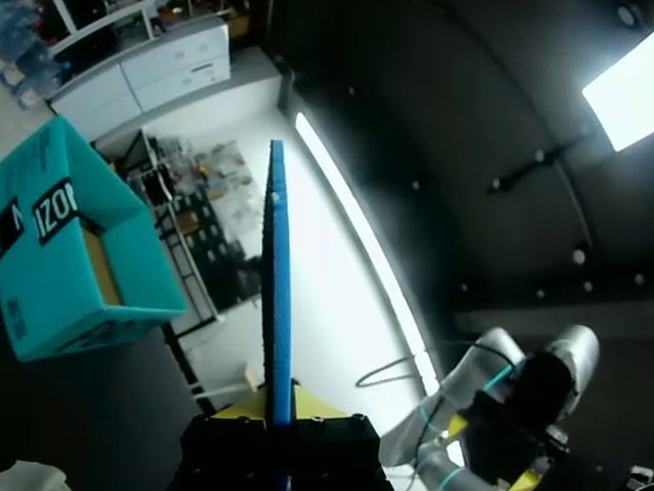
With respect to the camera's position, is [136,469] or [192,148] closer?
[136,469]

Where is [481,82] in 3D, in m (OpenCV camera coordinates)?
(1.315, -1.356, 1.868)

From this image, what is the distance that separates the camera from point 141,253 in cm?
57.9

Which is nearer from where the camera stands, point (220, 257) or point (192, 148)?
point (220, 257)

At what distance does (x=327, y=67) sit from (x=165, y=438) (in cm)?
428.6

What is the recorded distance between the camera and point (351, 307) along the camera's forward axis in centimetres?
330.3

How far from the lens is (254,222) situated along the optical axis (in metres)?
3.070

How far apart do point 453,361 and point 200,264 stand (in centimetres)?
307.7

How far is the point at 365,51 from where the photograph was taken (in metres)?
2.790

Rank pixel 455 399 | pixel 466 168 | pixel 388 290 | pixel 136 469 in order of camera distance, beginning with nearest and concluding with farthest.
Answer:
pixel 136 469, pixel 455 399, pixel 466 168, pixel 388 290

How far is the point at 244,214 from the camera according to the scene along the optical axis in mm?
2962

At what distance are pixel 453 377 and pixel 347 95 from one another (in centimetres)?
376.5

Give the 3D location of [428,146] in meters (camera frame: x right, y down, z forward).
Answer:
(1.082, -1.052, 2.800)

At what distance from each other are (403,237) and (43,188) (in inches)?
129.92

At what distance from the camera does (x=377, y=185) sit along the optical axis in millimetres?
3362

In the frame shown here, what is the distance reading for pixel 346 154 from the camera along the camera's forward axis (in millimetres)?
3392

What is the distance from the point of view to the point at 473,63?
182.5 cm
